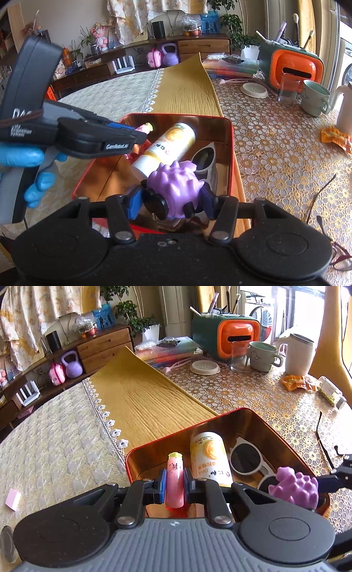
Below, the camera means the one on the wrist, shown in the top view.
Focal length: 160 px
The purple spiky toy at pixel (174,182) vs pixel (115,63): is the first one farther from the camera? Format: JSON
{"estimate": false}
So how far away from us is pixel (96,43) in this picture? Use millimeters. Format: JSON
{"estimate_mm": 1584}
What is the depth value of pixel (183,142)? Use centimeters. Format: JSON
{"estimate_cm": 23.5}
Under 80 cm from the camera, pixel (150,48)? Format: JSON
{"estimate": false}
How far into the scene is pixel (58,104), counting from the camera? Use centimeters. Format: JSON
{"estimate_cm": 14.9}
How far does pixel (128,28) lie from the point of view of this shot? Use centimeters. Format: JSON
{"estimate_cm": 145.2}
